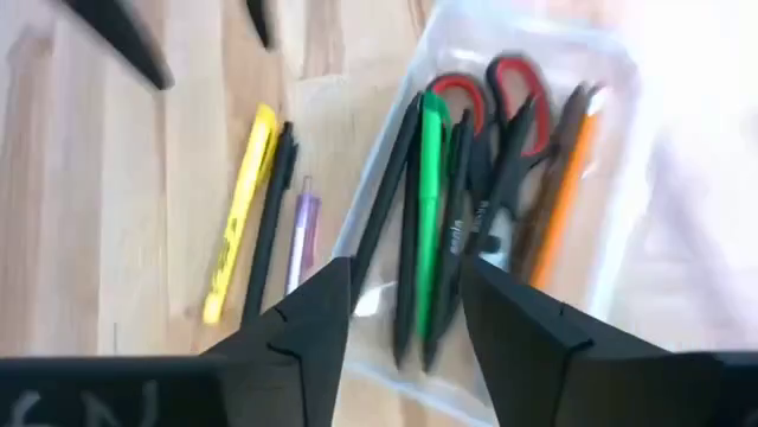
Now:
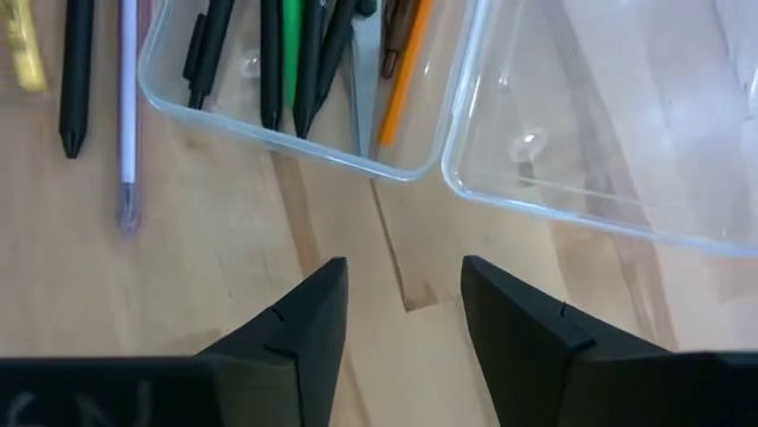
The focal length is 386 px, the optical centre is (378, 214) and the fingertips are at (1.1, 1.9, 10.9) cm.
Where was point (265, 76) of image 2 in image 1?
[400, 308]
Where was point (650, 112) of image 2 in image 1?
out of view
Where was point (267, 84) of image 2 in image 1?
[400, 316]
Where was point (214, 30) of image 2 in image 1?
[361, 267]
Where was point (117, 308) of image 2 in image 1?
out of view
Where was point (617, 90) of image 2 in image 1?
out of view
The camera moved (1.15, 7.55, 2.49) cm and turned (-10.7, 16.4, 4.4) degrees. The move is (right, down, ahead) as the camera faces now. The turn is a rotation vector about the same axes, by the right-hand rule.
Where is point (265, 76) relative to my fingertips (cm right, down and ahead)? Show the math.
Match in image 1: (400, 308)
Lens distortion: small
With the camera's turn undone = (400, 308) rotated by (10.7, -16.4, -4.4) degrees = (293, 237)
Parallax in y = 237 - 76 = 161 px
Pixels from centre = 237 - 214 = 23 px
Depth = (focal length * move down - pixels from centre * move ahead) / parallax = (386 * 7.55 - 23 * 2.49) / 161 = (2914.3 - 57.27) / 161 = 2857.03 / 161 = 17.7 cm
Right of the camera = (x - centre x) * depth / focal length = (265 - 378) * 17.7 / 386 = -5.2 cm
Down from the camera = (y - centre y) * depth / focal length = (76 - 214) * 17.7 / 386 = -6.3 cm
Offset = (right, down, depth) - fingertips = (-5.2, -6.3, 17.7) - (1.1, 1.9, 10.9) = (-6.3, -8.2, 6.8) cm
Between the fingers? no
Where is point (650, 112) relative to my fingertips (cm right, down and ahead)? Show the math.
Match in image 1: out of view, so can't triangulate
Depth by eye ≈ 22.0 cm
Right of the camera ≈ 15.7 cm
Down from the camera ≈ -5.9 cm
Offset = (right, down, depth) - fingertips = (15.7, -5.9, 22.0) - (1.1, 1.9, 10.9) = (14.6, -7.8, 11.1) cm
Between the fingers? no
